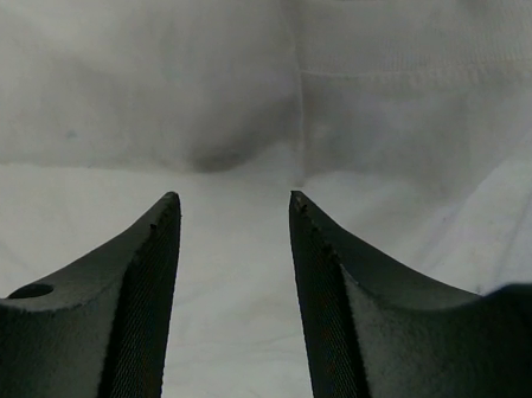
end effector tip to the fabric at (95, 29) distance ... 7 cm
